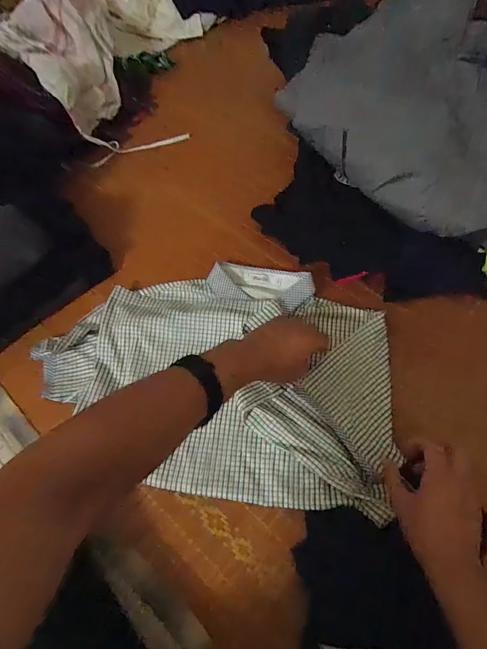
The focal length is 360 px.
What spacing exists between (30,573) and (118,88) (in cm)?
97.7

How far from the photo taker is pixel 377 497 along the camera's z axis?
1.548 feet

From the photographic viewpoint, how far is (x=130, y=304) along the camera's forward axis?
0.636 m

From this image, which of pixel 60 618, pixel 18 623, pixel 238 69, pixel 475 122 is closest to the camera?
pixel 18 623

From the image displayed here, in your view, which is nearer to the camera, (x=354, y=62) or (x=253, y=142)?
(x=354, y=62)

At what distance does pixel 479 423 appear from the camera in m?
0.523

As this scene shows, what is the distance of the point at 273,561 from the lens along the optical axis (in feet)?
1.558

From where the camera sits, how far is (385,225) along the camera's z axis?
671 mm

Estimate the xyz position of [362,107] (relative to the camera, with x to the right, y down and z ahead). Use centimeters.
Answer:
(18.6, -33.9, 55.6)

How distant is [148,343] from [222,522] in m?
0.302

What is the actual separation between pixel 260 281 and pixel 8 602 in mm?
533

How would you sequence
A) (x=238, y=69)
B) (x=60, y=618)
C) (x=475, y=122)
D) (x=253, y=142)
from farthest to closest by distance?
(x=238, y=69), (x=253, y=142), (x=475, y=122), (x=60, y=618)

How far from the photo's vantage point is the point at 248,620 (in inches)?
17.78

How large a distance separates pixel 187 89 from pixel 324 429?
88.9 centimetres

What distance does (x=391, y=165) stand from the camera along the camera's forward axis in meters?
0.581

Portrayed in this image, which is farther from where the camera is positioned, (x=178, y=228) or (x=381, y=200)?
(x=178, y=228)

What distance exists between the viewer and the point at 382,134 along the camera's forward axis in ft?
1.858

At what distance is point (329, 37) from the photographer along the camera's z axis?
0.534m

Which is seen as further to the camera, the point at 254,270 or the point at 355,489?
the point at 254,270

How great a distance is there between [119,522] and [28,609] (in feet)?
0.963

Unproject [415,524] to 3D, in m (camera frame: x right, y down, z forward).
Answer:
(0.190, 0.221, 0.394)

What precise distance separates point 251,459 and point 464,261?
49.1cm

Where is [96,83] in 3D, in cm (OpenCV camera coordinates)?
(-33.8, -55.6, 82.1)
